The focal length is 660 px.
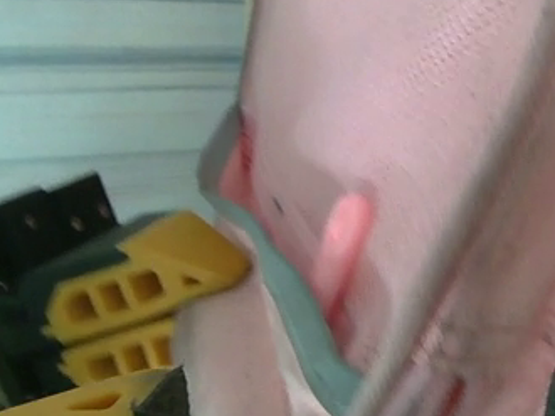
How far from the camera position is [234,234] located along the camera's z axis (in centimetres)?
22.8

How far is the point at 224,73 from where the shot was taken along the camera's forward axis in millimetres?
741

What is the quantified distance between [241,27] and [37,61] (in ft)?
0.683

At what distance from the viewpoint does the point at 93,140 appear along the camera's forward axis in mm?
731

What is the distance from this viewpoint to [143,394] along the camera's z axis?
0.277 ft

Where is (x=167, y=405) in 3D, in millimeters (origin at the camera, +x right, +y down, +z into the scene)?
(-14, 25, 89)

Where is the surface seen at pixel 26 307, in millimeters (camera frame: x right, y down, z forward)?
(-82, 32, 232)

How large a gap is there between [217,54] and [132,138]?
0.428 feet

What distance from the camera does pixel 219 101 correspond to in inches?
29.61

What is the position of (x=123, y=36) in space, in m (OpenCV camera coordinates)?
(-0.157, -0.178, 0.696)

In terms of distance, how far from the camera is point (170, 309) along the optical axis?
0.736ft

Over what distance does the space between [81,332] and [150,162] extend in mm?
543

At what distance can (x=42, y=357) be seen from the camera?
0.241 m

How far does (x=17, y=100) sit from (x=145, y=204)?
17.5 cm

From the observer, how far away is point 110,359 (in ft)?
0.770

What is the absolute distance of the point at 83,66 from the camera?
69.7cm
